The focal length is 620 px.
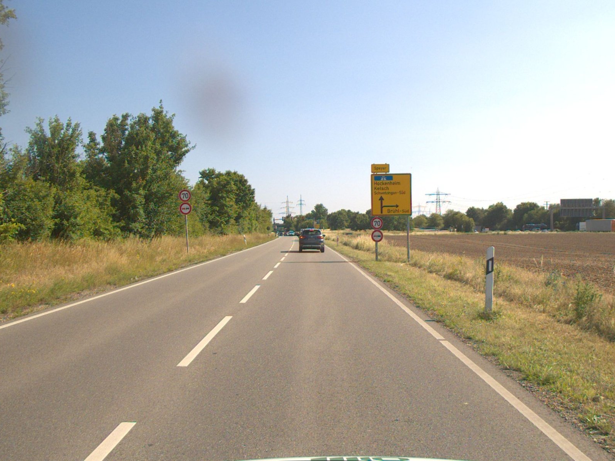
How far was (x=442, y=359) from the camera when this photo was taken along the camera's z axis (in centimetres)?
737

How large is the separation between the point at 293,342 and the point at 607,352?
13.0 feet

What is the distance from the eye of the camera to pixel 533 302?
12.7 metres

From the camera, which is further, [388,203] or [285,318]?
[388,203]

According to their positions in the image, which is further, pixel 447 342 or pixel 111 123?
pixel 111 123

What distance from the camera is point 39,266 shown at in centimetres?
1596

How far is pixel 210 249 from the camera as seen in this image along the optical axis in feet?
131

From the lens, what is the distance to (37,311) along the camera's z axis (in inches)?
474

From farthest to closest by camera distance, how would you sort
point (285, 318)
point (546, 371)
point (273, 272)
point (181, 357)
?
point (273, 272) → point (285, 318) → point (181, 357) → point (546, 371)

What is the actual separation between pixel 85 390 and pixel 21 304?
23.7ft

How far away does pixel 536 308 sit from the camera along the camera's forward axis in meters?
12.3

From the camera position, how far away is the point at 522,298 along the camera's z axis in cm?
1349

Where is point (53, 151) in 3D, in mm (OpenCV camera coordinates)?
(-9627, -2861, 23864)

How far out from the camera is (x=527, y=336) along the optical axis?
9076mm

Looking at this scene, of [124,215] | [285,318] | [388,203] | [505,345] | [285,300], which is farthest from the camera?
[124,215]

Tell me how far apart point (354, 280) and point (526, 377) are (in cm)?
1210

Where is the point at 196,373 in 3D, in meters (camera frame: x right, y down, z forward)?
(-1.17, 1.44, 6.59)

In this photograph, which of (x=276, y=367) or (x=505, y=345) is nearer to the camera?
(x=276, y=367)

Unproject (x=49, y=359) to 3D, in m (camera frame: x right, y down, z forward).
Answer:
(-3.02, 1.44, 7.37)

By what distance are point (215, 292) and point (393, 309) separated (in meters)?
5.07

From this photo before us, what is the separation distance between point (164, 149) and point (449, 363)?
2999 centimetres

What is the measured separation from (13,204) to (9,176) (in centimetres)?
98

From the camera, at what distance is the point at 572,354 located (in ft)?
24.4
